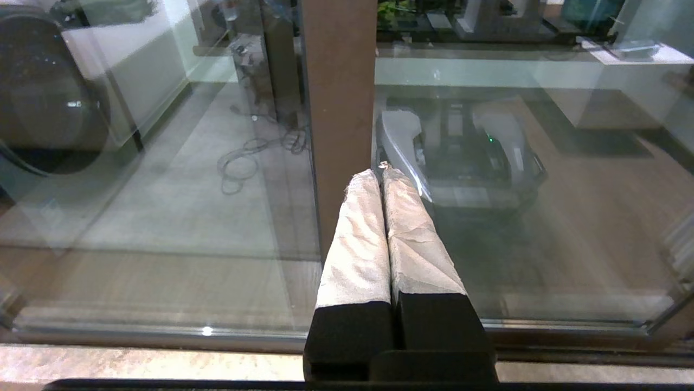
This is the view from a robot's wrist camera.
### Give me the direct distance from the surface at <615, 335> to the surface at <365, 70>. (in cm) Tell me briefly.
Somewhere around 82.1 cm.

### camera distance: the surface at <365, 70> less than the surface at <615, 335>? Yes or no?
yes

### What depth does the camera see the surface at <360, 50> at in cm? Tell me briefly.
It's roughly 27.5 cm from the lens.

